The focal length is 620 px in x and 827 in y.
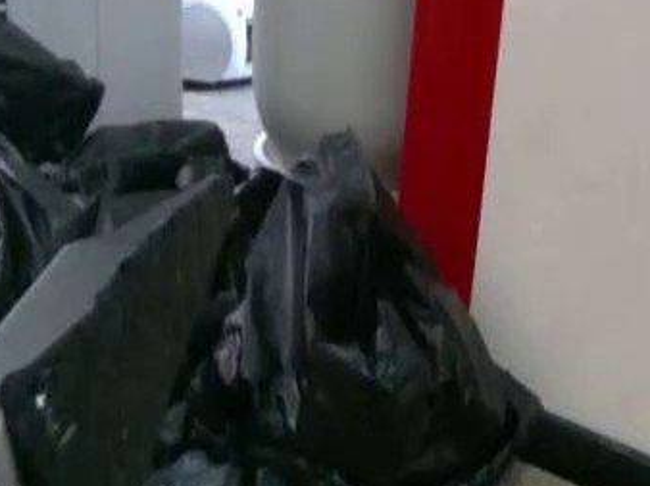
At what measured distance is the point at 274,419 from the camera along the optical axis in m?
0.57

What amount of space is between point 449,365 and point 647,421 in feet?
0.73

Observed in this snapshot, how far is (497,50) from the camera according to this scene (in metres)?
0.73

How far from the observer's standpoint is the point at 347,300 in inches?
21.65

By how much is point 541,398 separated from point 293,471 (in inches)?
10.81

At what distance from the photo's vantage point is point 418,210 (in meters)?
0.84

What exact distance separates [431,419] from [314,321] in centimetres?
12.8

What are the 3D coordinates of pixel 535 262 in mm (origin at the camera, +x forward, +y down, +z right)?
(636, 16, 224)

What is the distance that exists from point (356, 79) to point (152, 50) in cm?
33.0

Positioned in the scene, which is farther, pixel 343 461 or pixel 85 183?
pixel 85 183

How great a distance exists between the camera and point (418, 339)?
0.55m

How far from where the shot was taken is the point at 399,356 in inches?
20.88

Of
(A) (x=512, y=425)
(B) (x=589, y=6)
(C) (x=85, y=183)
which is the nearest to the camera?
(B) (x=589, y=6)

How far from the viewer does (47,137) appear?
0.88 metres

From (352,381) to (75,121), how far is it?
1.744 feet

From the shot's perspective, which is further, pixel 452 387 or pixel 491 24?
pixel 491 24

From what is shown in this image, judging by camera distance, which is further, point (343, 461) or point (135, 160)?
point (135, 160)

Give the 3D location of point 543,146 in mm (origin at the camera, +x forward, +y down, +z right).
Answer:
(608, -73, 224)

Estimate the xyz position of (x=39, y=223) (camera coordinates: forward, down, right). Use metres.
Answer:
(0.549, -0.013, -0.224)

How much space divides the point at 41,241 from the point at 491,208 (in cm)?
41.8

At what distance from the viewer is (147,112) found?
3.436 feet

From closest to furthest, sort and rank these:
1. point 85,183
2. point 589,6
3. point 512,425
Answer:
1. point 589,6
2. point 512,425
3. point 85,183

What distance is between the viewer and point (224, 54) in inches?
73.70
